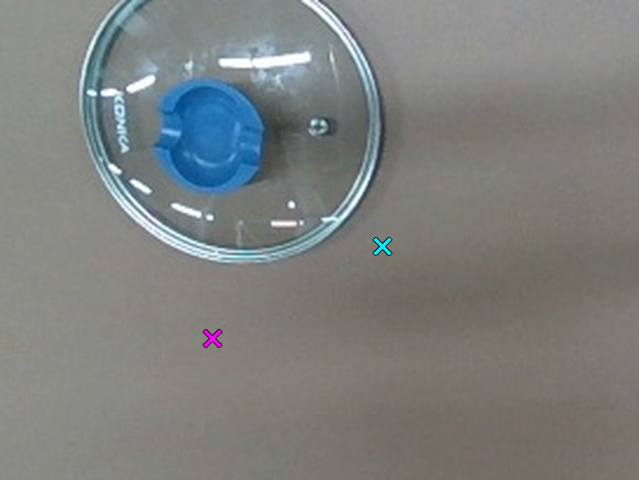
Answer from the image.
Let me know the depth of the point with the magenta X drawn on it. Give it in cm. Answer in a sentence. Measured from the camera, the point with the magenta X drawn on it is 58.4cm away.
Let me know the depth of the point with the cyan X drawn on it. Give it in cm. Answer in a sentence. The estimated depth of the point with the cyan X drawn on it from the camera is 54.3cm.
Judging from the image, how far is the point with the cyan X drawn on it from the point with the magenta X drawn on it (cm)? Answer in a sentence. The distance separating the point with the cyan X drawn on it and the point with the magenta X drawn on it is roughly 12.5cm.
